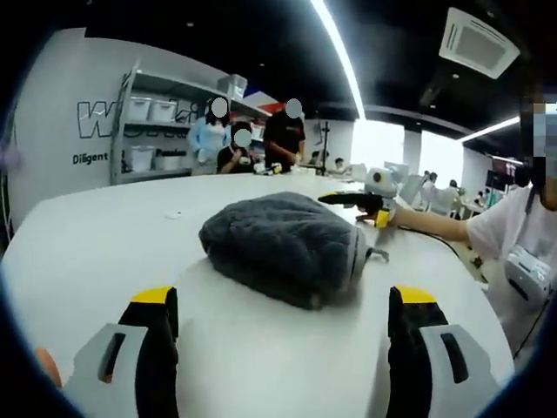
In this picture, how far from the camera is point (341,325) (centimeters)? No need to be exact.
About 13 cm.
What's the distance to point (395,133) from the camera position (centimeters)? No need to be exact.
Roughly 482 cm.
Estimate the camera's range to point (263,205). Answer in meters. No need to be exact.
Point (263,205) sits about 0.20 m away.
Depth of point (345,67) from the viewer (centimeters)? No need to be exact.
About 218 cm from the camera.
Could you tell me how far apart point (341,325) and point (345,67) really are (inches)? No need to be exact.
Approximately 129 in.
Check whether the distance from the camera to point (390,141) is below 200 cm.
No.
